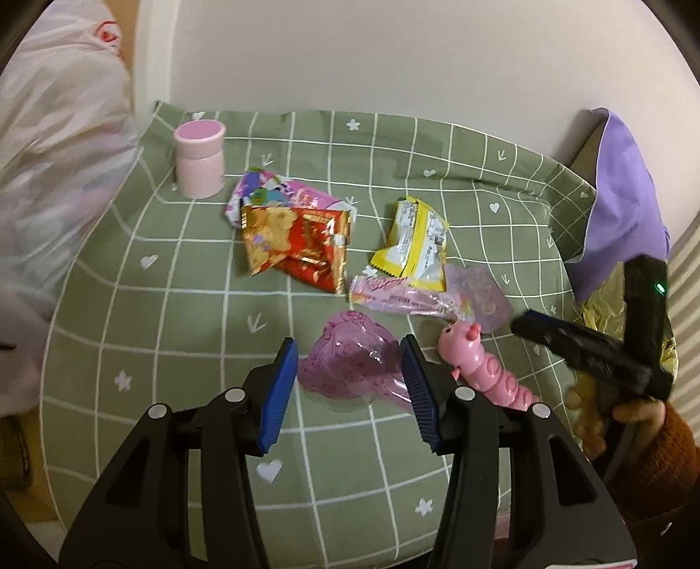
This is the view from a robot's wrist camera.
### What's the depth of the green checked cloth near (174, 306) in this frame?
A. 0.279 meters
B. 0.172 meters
B

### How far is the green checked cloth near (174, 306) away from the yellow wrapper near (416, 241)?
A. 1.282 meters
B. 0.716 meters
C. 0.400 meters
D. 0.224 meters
D

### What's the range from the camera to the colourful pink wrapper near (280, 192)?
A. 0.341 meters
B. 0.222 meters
B

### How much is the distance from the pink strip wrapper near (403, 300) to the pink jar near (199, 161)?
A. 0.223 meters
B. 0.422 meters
A

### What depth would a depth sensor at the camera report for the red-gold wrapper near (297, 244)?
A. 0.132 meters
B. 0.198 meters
B

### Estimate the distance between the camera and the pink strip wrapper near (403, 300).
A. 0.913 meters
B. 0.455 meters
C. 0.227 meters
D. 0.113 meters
C

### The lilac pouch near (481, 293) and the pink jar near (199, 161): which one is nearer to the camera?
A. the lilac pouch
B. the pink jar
B

